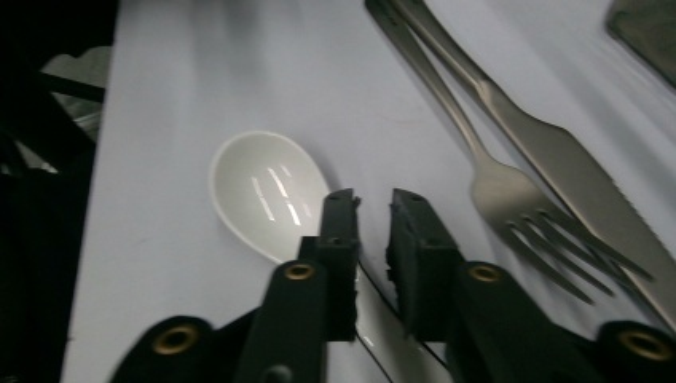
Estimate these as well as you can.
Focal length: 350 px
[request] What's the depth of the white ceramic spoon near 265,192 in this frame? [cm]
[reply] Maybe 14.4 cm.
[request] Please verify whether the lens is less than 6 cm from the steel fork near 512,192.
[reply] No
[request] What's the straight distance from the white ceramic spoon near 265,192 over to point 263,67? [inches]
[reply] Close to 3.6 in.
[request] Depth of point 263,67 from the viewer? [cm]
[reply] I'd say 19.9 cm.
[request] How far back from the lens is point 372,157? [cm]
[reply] Roughly 15.3 cm.
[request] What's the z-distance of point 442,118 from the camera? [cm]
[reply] Point 442,118 sits about 15.3 cm away.
